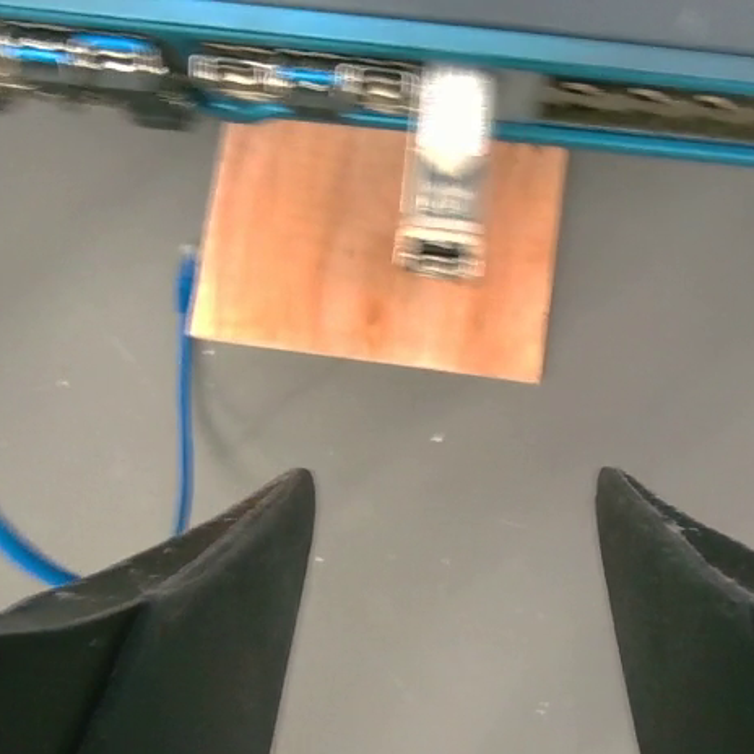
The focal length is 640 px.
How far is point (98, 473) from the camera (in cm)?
39.4
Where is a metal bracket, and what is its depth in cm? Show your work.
Pixel: (441, 228)
Edge pixels: (438, 276), (450, 67)
Apparent span = sqrt((450 - 438)^2 + (276 - 67)^2) = 209 px
Physical span: about 4.1 cm
Depth = focal length * physical span / apparent span = 640 * 4.1 / 209 = 12.6 cm
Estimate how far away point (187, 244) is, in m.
0.408
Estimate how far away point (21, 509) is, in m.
0.390
